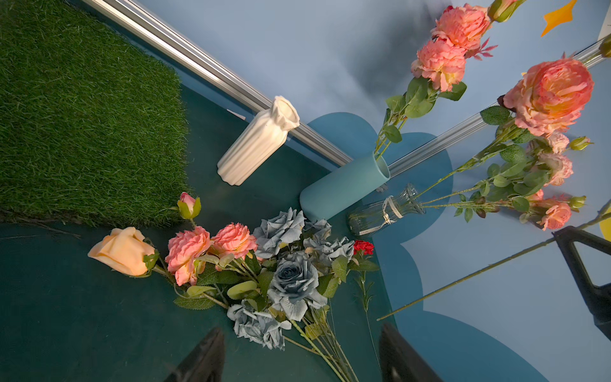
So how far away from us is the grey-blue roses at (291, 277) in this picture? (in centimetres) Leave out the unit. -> 30.8
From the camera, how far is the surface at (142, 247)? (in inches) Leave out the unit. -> 9.5
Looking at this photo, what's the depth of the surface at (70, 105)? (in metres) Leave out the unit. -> 0.263
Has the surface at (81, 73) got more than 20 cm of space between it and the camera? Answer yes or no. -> yes
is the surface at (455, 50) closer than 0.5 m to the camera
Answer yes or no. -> yes
